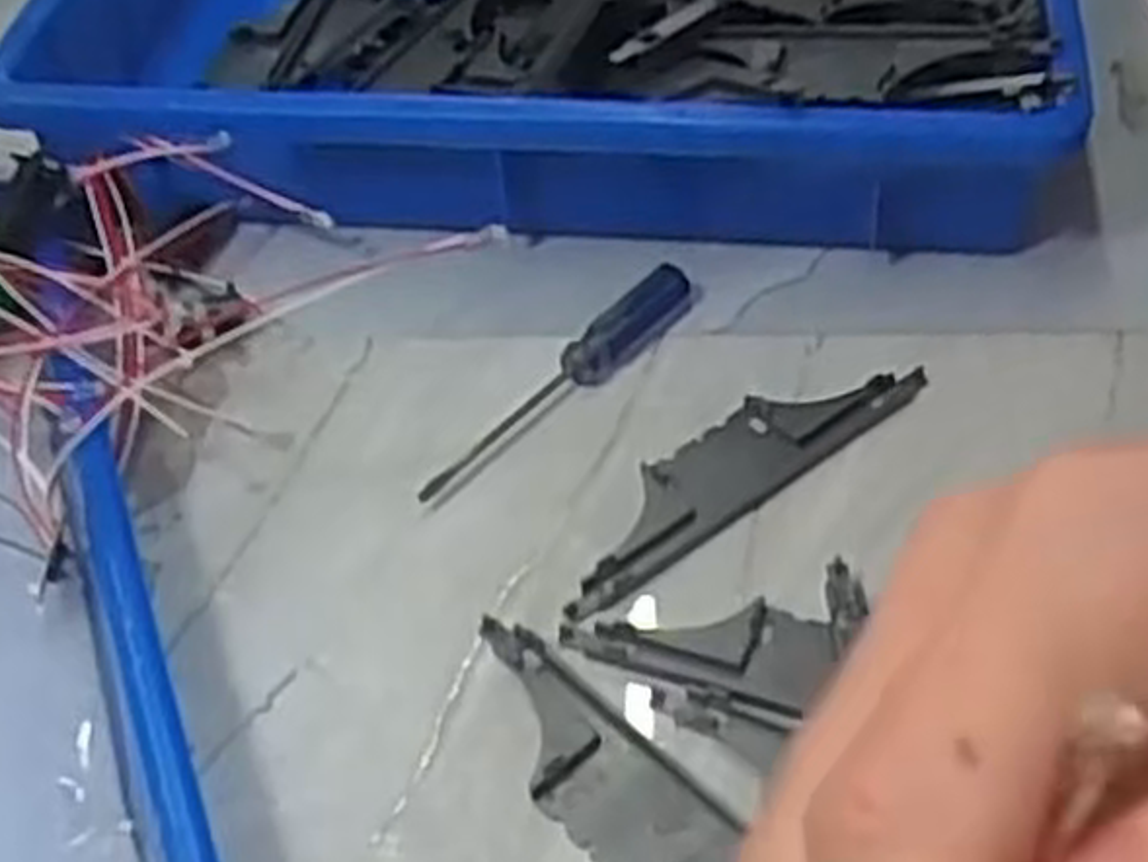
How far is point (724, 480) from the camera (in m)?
0.452
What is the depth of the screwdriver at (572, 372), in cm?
47.8
